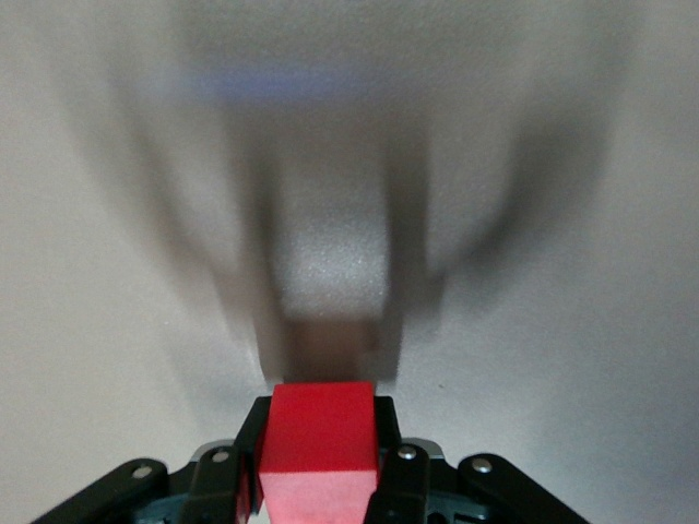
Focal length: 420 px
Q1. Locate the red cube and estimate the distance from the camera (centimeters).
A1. (321, 440), 13.1 cm

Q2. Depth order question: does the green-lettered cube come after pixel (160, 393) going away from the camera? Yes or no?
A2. I can't tell, because I don't see any green-lettered cube.

